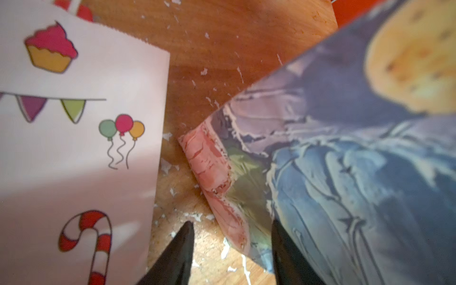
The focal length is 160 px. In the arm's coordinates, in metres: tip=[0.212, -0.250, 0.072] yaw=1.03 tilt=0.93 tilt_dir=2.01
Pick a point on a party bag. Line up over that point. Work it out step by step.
Party bag: at (288, 168)
Going straight down, the gripper lands at: (193, 214)
Error right in the picture ≈ 0.004 m
Error up in the picture ≈ 0.030 m
Picture right, in the arm's axes = (cos(yaw), sin(yaw)) = (cos(1.03), sin(1.03)) = (0.515, 0.857)
Picture up, in the arm's axes = (-sin(yaw), cos(yaw)) = (-0.857, 0.515)
Move = error right · picture right + error up · picture up = 0.004 · (0.515, 0.857) + 0.030 · (-0.857, 0.515) = (-0.024, 0.019) m
Target = tip + move = (0.212, -0.250) + (-0.024, 0.019) = (0.188, -0.231) m
Length of the move = √((-0.024)² + 0.019²) = 0.031 m
Lined up already (within 0.02 m)? 0.031 ≥ 0.02, so no
